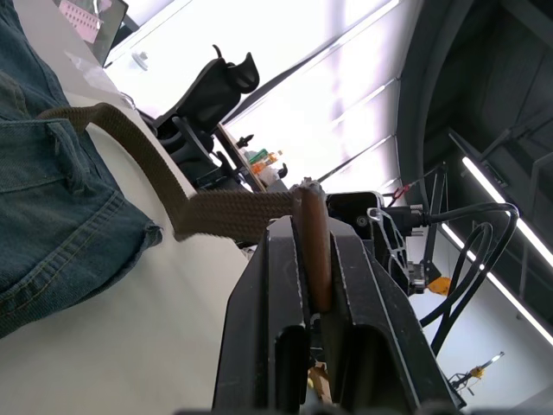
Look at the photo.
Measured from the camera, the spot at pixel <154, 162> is 17 inches away.
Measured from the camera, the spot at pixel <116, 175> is 14 inches away.
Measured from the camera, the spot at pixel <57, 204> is 9 inches away.
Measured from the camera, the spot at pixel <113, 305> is 9 inches away.
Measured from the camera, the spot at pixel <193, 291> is 14 inches away.
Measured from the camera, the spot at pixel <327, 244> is 3 inches away.
